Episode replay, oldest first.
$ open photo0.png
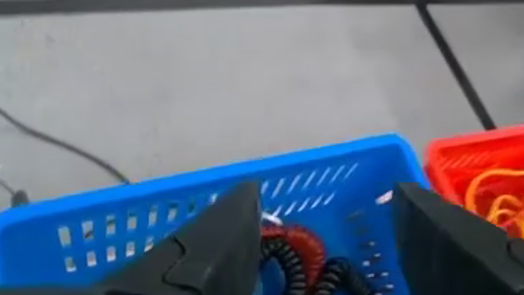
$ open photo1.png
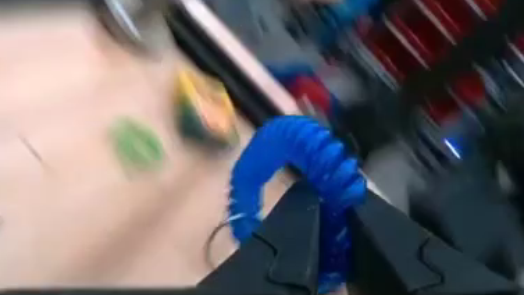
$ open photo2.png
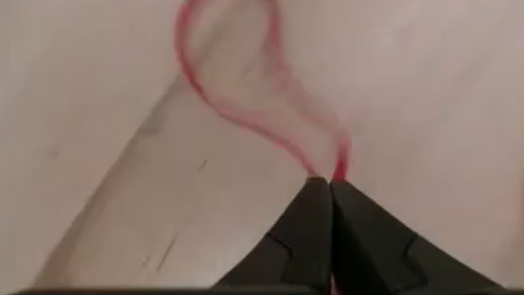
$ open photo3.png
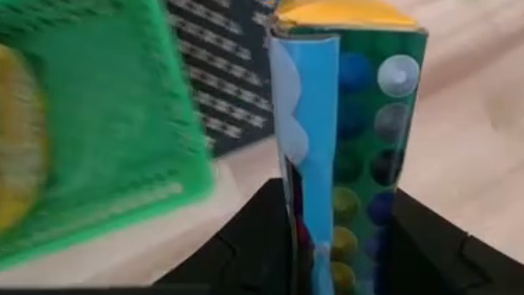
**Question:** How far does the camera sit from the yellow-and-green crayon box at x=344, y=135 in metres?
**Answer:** Approximately 0.08 m.

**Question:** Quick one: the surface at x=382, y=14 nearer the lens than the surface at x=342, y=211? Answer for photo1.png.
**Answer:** No.

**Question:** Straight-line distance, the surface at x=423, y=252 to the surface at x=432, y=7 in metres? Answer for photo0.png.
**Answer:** Approximately 2.14 m.

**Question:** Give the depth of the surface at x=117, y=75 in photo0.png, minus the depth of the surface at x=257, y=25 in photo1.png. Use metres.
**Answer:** -1.97 m.

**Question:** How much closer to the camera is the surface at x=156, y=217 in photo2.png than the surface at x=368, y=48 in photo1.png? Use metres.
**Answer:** 3.61 m.

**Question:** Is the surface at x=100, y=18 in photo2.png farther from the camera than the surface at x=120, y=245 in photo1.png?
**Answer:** No.

